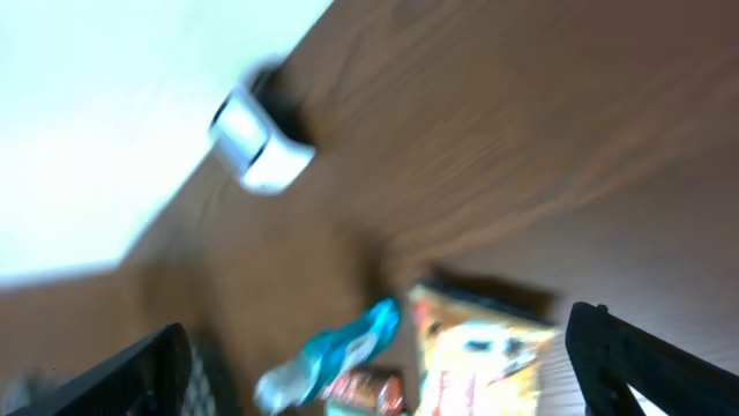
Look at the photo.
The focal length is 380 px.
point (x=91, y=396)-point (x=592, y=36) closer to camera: point (x=91, y=396)
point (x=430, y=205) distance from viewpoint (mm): 404
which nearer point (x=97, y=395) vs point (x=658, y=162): point (x=97, y=395)
